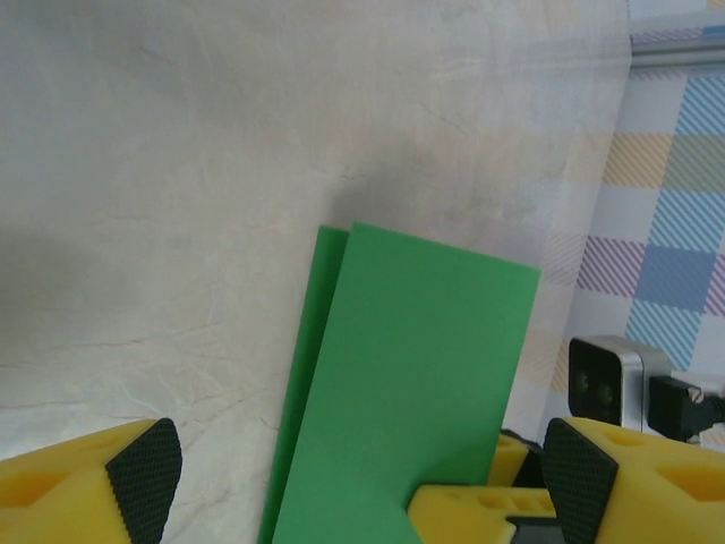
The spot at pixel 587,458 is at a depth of 8 centimeters.
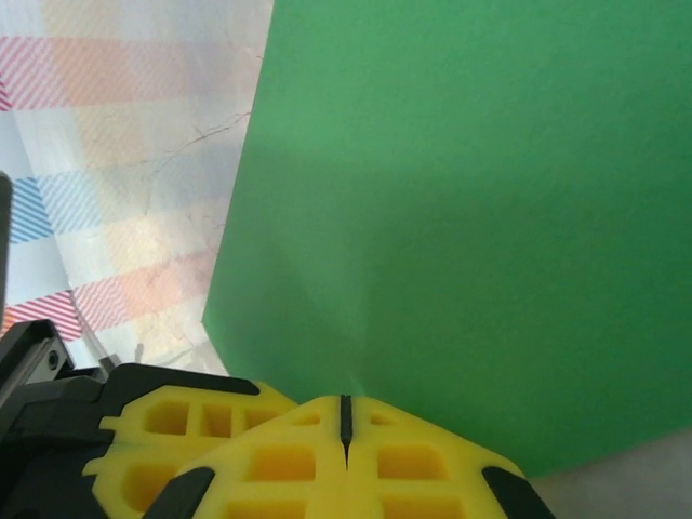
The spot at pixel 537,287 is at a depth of 6 centimeters.
